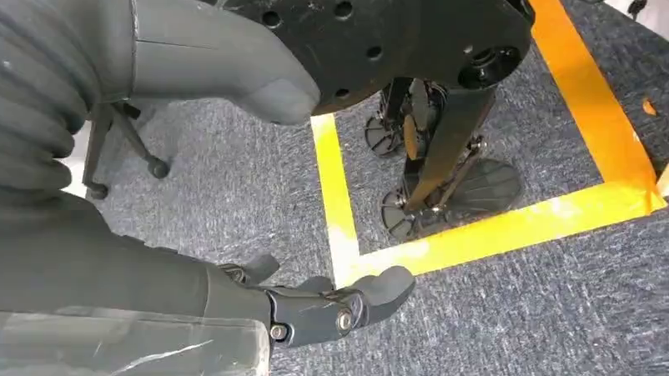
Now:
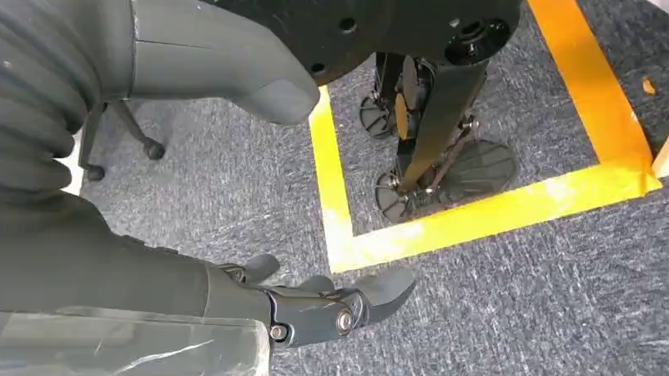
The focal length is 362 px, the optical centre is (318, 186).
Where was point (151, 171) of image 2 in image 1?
[155, 189]
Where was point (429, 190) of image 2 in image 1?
[435, 209]
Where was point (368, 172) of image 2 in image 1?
[373, 191]
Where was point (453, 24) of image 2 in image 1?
[466, 51]
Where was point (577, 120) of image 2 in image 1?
[580, 140]
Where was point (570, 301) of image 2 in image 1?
[581, 320]
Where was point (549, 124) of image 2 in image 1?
[552, 144]
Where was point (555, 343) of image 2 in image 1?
[567, 364]
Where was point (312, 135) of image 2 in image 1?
[317, 154]
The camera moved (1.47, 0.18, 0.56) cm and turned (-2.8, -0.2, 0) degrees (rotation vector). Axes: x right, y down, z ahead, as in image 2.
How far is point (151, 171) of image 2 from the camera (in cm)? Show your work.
Same point in image 1: (155, 189)
Lens distortion: small
Without the rotation = (155, 189) rotated by (2.8, 0.2, 0) degrees = (156, 171)
Shift in x = 156 − 151 = 5 px, too small to triangulate
Depth ≈ 111.5 cm
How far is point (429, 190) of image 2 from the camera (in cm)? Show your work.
Same point in image 1: (435, 209)
Lens distortion: small
Without the rotation = (435, 209) rotated by (2.8, 0.2, 0) degrees = (436, 191)
Shift in x = 436 − 429 = 7 px, too small to triangulate
Depth ≈ 60.5 cm
